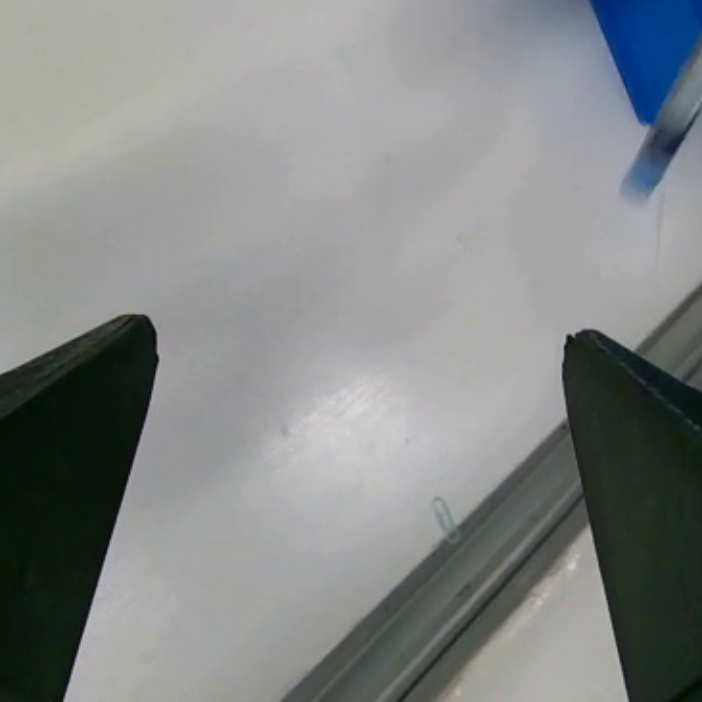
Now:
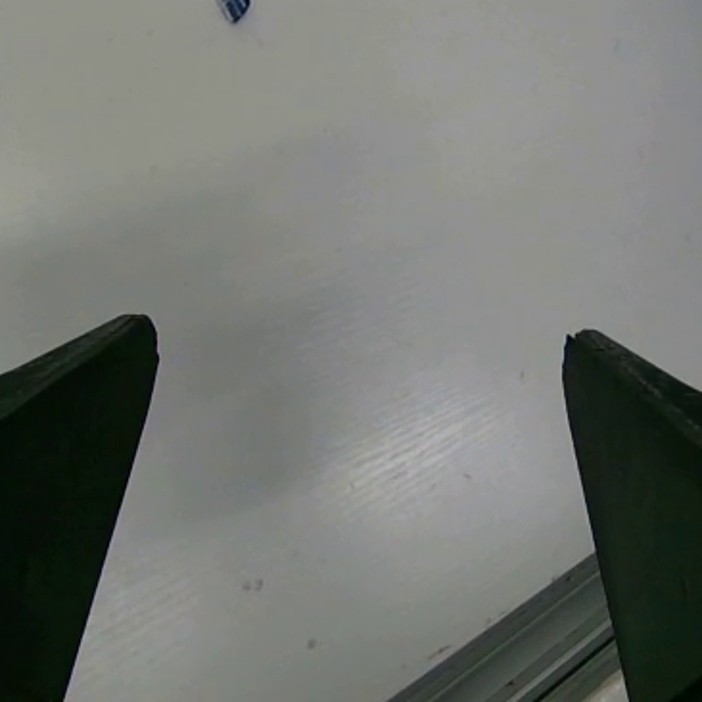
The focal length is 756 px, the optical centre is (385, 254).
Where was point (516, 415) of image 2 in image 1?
[285, 471]
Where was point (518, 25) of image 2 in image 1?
[218, 56]
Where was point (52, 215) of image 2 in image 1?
out of view
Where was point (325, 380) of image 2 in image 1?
hidden
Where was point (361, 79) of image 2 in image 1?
[27, 159]
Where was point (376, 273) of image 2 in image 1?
hidden
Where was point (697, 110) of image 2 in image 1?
[451, 101]
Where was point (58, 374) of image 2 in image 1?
on the gripper
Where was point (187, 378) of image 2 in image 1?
out of view
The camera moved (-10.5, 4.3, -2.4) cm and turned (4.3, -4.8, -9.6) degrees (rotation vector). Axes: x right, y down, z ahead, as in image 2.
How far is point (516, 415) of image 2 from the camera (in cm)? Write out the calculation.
Match in image 1: (285, 471)
Lens distortion: small
Corrected for the turn = (285, 471) rotated by (-4.3, 4.8, 9.6) degrees = (307, 516)
Shift in x = 307 - 516 = -209 px
Pixels from centre = 307 - 385 = -78 px
Depth = (focal length · move right - pixels from centre · move ahead) / shift = (756 · (-10.5) - (-78) · (-2.4)) / (-209) = (-7938 - 187.2) / (-209) = -8125.2 / (-209) = 38.9 cm
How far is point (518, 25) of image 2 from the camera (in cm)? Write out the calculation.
Match in image 1: (218, 56)
Lens distortion: small
Corrected for the turn = (218, 56) rotated by (-4.3, 4.8, 9.6) degrees = (315, 99)
Shift in x = 315 - 518 = -203 px
Pixels from centre = 315 - 385 = -70 px
Depth = (focal length · move right - pixels from centre · move ahead) / shift = (756 · (-10.5) - (-70) · (-2.4)) / (-203) = (-7938 - 168) / (-203) = -8106 / (-203) = 39.9 cm
